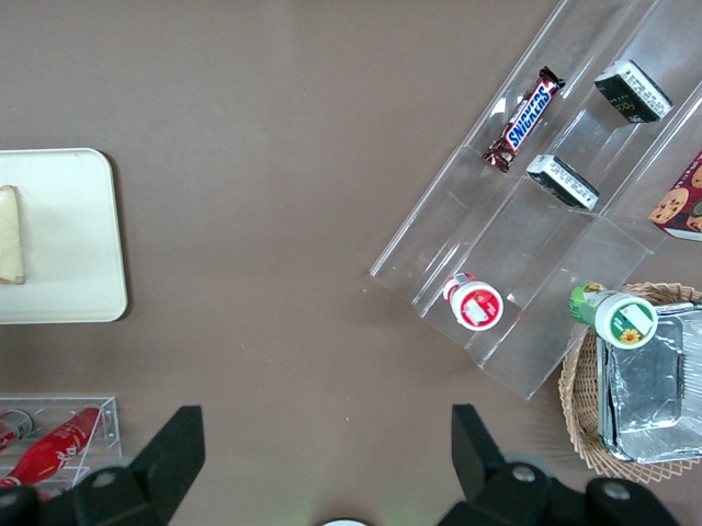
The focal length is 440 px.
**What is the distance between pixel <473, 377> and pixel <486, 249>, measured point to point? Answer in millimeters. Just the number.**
196

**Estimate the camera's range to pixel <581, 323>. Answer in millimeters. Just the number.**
496

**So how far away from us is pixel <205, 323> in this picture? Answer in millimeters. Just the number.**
641

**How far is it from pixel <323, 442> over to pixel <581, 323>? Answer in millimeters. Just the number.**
409

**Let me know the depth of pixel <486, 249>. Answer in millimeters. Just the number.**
608

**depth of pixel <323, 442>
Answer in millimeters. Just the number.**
668

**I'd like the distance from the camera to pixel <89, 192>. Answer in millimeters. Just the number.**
611

